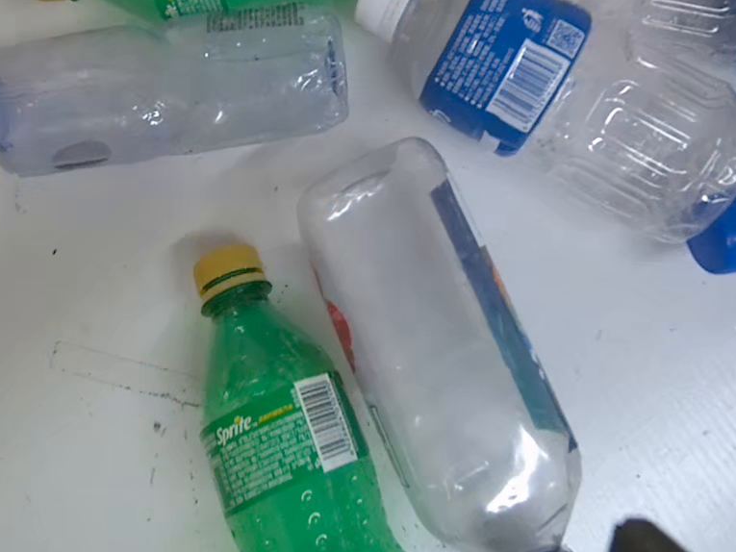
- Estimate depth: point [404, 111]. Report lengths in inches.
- 12.1 inches.
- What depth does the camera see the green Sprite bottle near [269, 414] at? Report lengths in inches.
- 9.5 inches.
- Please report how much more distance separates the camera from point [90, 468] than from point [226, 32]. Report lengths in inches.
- 1.6 inches.
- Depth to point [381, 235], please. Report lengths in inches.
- 9.6 inches.
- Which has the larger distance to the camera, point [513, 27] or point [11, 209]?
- Point [11, 209].
